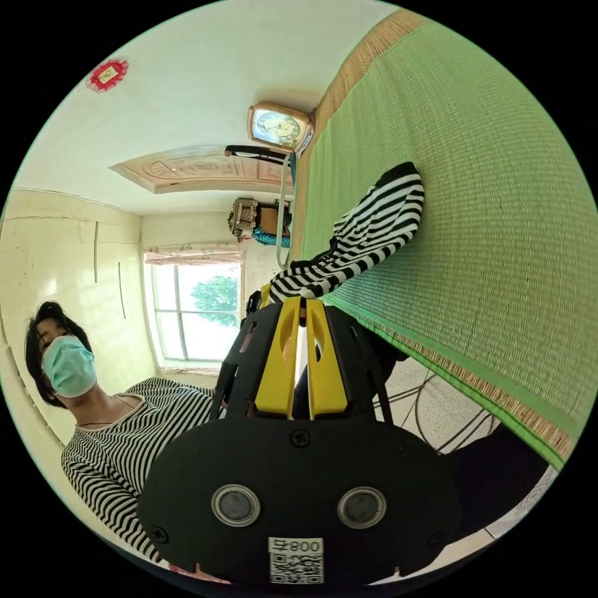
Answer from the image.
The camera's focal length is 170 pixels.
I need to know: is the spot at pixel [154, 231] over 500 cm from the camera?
No.

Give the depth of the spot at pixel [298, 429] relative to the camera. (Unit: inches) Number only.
1.8

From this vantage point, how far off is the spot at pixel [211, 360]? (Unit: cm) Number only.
354.7

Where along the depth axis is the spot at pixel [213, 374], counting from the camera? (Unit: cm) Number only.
322.4

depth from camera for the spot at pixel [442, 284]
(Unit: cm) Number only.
17.4

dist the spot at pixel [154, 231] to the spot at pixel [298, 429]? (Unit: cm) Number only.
383.2

